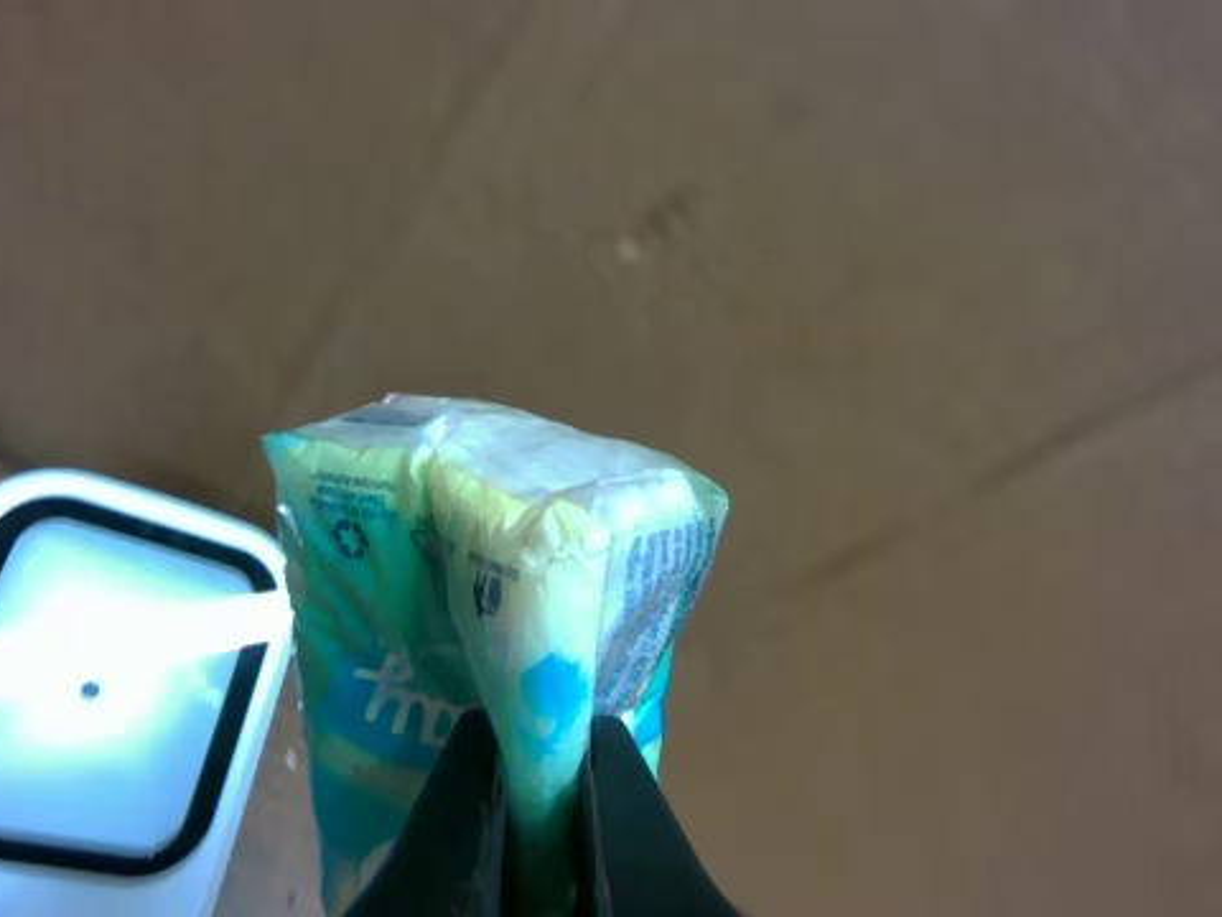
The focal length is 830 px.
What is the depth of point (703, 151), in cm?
16.2
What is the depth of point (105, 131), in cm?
20.6
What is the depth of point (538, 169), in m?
0.176
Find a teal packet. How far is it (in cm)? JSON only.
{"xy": [497, 536], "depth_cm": 8.1}
